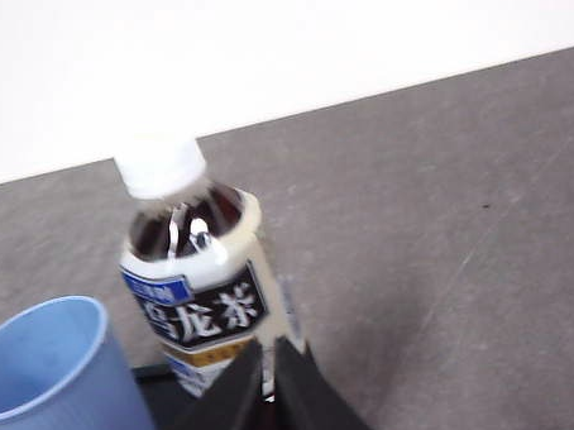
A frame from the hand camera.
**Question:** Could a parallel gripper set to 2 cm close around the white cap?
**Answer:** no

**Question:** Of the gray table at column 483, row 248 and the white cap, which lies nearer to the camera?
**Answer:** the white cap

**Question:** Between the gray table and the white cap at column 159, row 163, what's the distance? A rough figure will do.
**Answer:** 29 cm

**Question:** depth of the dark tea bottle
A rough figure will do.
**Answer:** 21 cm

